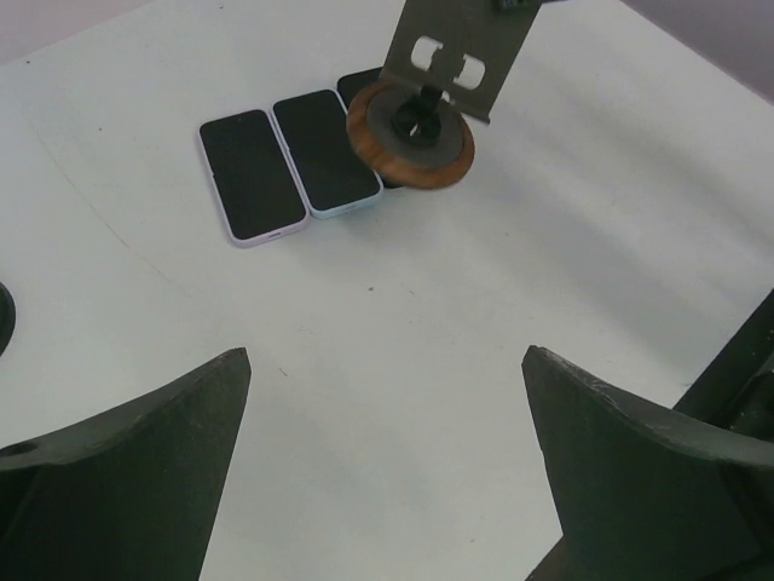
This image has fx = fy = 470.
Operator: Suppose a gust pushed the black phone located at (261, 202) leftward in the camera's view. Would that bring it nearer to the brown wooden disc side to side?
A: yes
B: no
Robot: B
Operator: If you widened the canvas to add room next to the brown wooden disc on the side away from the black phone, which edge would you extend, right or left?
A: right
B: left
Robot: A
